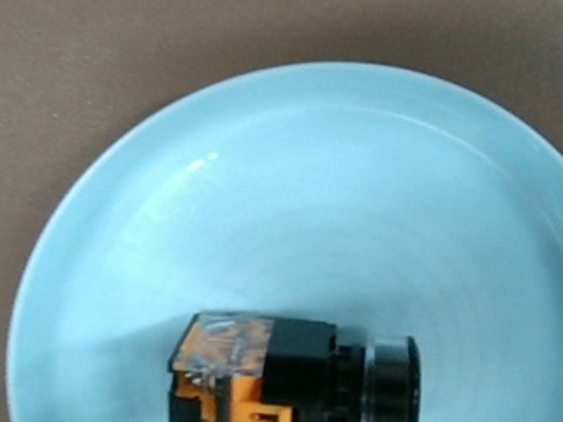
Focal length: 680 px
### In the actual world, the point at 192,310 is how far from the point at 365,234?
5.7cm.

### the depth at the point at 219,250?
20.3cm.

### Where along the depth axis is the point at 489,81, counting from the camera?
20.4cm.

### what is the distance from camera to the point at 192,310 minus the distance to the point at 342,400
2.9cm.

